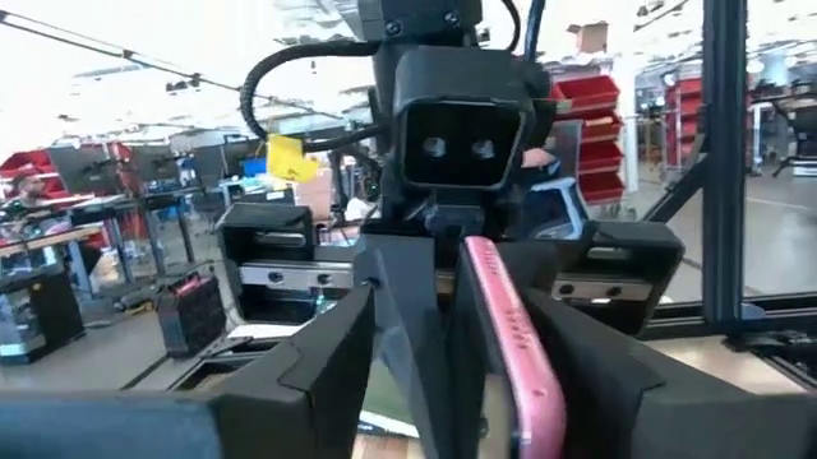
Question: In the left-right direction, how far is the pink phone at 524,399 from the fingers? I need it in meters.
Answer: Right: 0.008 meters.

